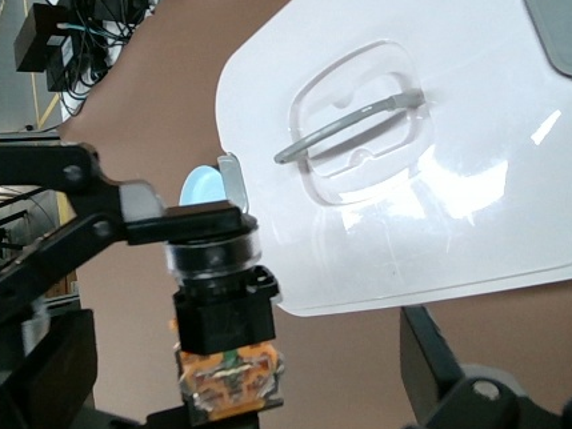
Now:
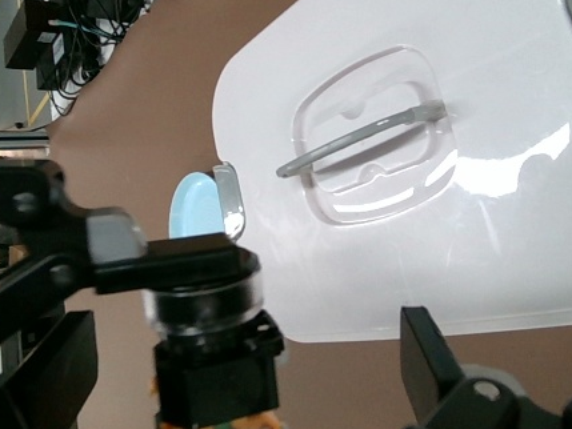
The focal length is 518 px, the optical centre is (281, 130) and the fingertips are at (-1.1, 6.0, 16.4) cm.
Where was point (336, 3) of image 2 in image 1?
[325, 2]
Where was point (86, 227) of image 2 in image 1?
[119, 193]
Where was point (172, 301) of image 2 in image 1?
[188, 252]
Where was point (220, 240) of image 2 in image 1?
[225, 205]
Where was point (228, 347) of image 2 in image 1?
[233, 289]
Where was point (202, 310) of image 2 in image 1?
[212, 258]
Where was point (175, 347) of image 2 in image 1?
[190, 290]
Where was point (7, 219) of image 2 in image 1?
[60, 185]
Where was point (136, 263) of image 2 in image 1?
[159, 221]
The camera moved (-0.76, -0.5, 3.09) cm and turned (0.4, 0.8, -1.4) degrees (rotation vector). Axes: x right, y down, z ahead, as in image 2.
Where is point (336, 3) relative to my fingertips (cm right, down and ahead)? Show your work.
Match in image 1: (325, 2)
Lens distortion: small
With the camera's turn undone = (325, 2) rotated by (-0.4, -0.8, 1.4) degrees = (321, 7)
Parallax in x = 321 − 336 = -15 px
Pixels from centre = 321 − 281 = 40 px
Depth = (focal length × move right − pixels from centre × move ahead) ÷ parallax = (518 × (-0.76) − 40 × 3.09) ÷ (-15) = (-393.68 − 123.6) ÷ (-15) = -517.28 ÷ (-15) = 34.5 cm
Right of the camera = (x − centre x) × depth ÷ focal length = (336 − 281) × 34.5 ÷ 518 = 3.7 cm
Down from the camera = (y − centre y) × depth ÷ focal length = (3 − 130) × 34.5 ÷ 518 = -8.5 cm
From the fingertips = (right, down, depth) − fingertips = (3.7, -8.5, 34.5) − (-1.1, 6.0, 16.4) = (4.8, -14.5, 18.1) cm
If I closed now, would that point be between the fingertips? no
